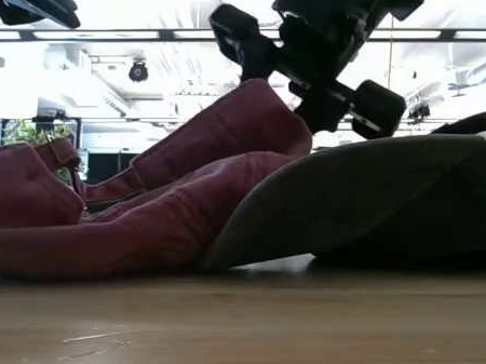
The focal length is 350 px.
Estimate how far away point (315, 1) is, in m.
0.237
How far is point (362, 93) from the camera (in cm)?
26.4
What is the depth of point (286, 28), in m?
0.292
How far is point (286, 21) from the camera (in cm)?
28.3
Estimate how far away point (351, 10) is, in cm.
23.0
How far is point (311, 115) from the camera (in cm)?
28.2
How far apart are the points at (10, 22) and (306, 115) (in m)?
0.347
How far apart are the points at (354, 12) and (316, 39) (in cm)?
4.8
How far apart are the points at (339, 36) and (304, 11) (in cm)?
3.8
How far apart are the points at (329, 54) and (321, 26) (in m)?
0.044
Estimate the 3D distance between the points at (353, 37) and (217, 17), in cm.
12.5
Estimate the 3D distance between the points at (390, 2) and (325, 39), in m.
0.095
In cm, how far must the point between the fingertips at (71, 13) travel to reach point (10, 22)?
11.1
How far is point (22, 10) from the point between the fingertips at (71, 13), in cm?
12.0
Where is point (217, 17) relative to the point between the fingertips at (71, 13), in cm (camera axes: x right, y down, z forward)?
14.0, 1.5, -2.5
